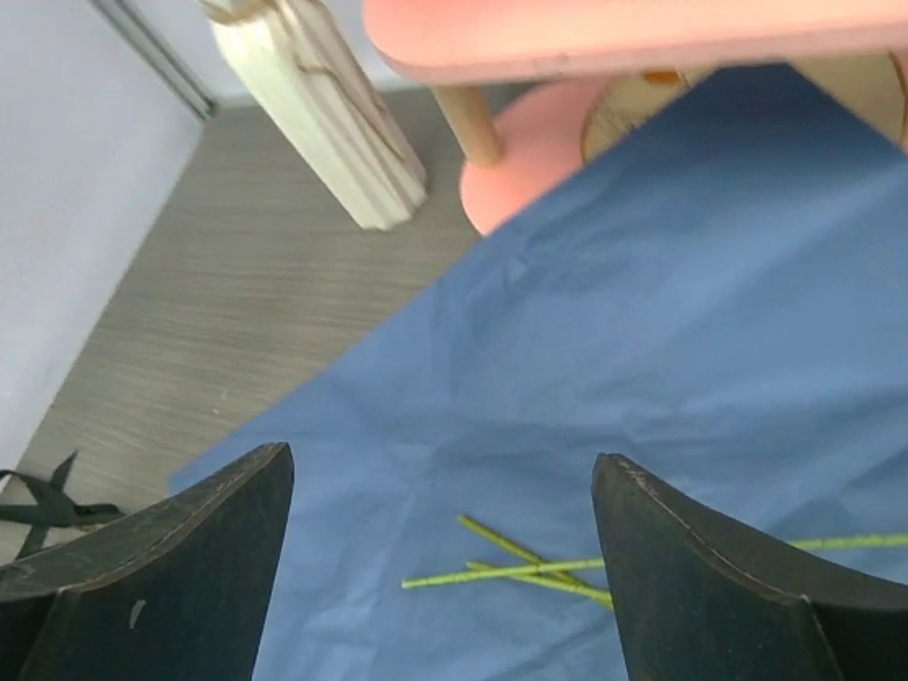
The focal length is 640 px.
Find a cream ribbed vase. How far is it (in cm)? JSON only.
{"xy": [287, 49], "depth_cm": 43.2}
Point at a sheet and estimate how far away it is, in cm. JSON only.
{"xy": [730, 310], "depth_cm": 38.7}
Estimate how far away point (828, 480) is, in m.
0.353
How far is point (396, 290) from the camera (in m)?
0.549
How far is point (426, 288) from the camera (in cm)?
49.0
